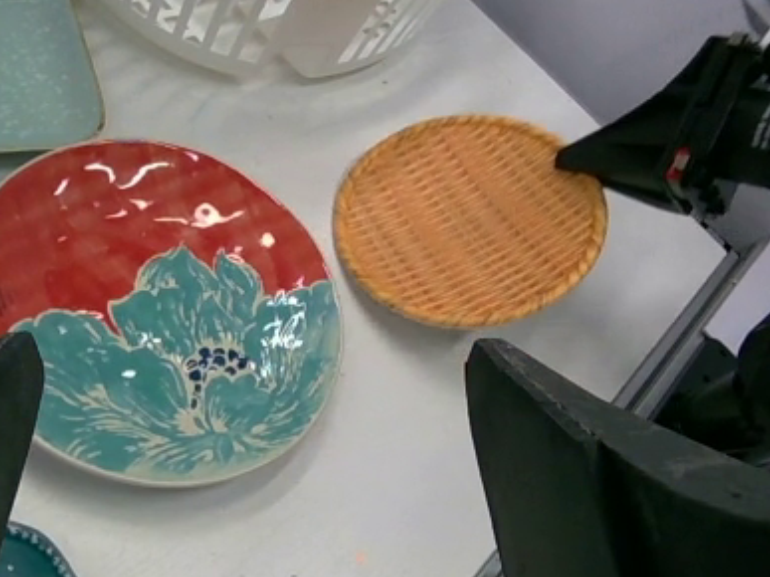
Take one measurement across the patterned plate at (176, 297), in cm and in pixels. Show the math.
Real size ~ 21.3 cm
Edges: (36, 161), (271, 460)
Size in pixels = sqrt((271 - 36)**2 + (460 - 161)**2) = 380 px
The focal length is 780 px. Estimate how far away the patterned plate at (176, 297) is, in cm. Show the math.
Depth = focal length * real size / size in pixels = 780 * 21.3 / 380 = 43.7 cm
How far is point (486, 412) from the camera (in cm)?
13.4
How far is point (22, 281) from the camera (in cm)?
41.2
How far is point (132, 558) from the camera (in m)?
0.375
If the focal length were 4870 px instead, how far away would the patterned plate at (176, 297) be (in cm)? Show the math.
Depth = focal length * real size / size in pixels = 4870 * 21.3 / 380 = 273.0 cm
